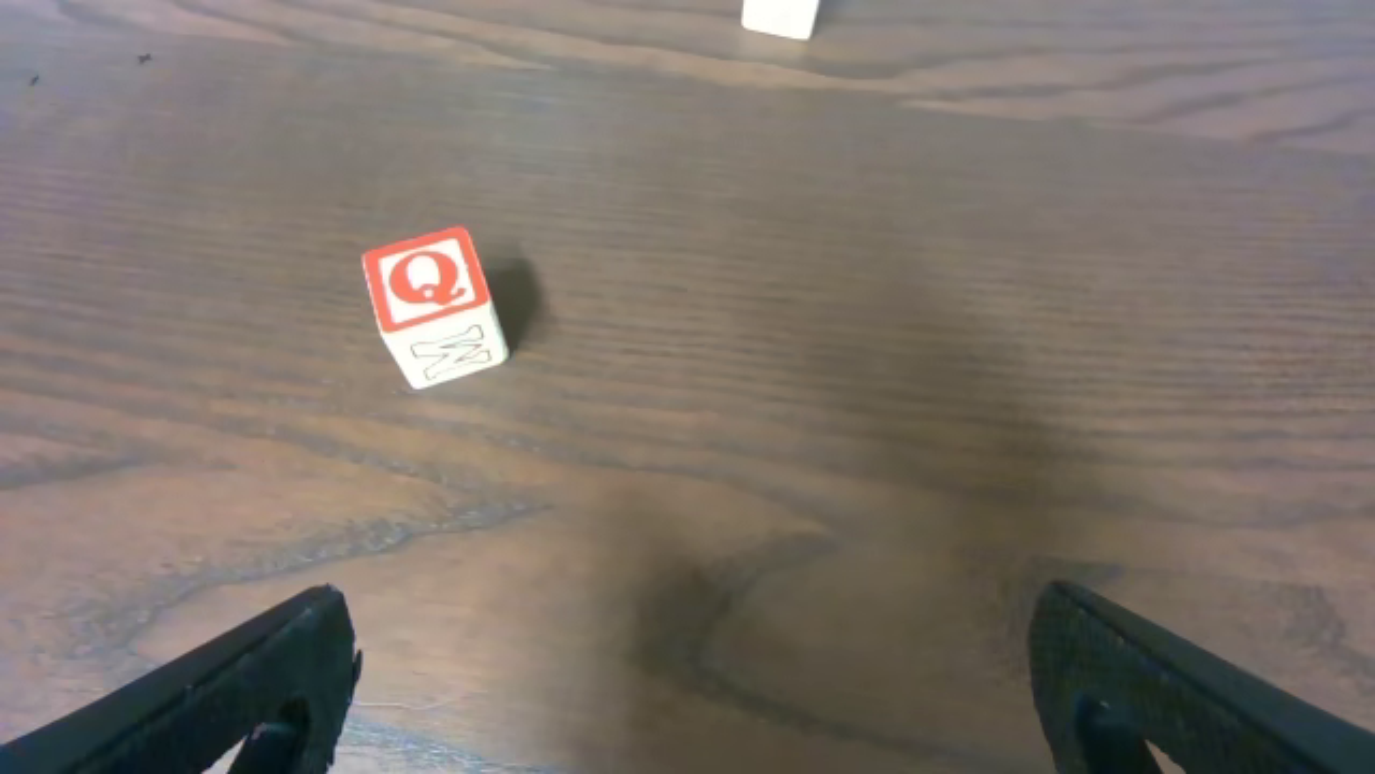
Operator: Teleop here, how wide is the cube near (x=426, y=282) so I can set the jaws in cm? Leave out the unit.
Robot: 2.9
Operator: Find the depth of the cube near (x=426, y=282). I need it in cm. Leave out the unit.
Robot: 18.9
